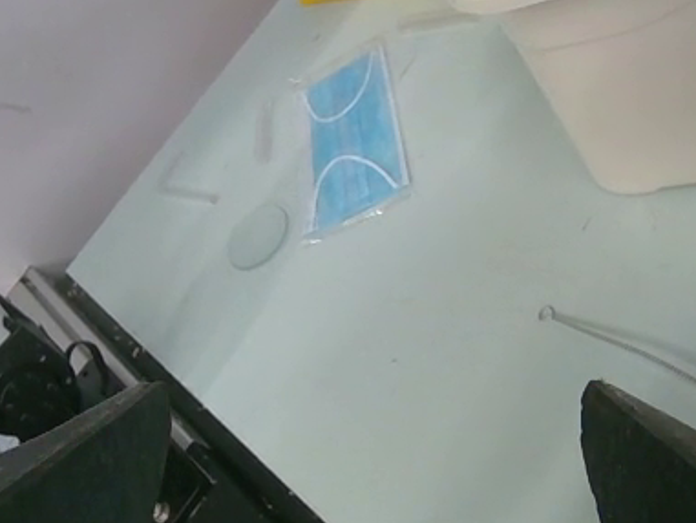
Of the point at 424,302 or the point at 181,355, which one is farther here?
the point at 181,355

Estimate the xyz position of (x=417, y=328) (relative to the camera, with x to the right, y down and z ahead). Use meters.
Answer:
(0.044, 0.043, 0.454)

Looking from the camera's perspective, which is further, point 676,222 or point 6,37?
point 6,37

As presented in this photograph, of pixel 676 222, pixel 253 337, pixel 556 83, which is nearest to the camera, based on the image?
pixel 556 83

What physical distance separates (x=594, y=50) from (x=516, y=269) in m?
0.150

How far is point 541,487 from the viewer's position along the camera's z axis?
1.168ft

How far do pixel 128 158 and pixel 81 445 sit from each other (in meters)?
0.729

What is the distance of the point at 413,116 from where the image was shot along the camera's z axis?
566 mm

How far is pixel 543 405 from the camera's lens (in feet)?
1.245

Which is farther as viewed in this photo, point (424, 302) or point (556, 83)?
point (424, 302)

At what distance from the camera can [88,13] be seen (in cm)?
72.4

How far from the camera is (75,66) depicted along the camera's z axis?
732mm

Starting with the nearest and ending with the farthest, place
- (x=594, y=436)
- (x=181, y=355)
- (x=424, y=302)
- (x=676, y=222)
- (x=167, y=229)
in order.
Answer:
(x=594, y=436), (x=676, y=222), (x=424, y=302), (x=181, y=355), (x=167, y=229)

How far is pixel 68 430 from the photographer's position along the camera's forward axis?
0.378 feet

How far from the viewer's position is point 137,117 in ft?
2.584

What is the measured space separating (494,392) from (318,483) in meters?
0.124

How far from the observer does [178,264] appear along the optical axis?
635 millimetres

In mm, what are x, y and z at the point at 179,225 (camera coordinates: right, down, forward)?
(-152, -31, 662)

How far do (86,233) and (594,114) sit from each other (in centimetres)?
59.5

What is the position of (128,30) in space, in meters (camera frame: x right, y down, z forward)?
(-0.222, -0.233, 0.752)

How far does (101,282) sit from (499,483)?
45.9cm

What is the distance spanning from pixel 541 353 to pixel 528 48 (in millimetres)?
164

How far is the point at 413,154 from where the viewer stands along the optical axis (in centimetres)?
54.2
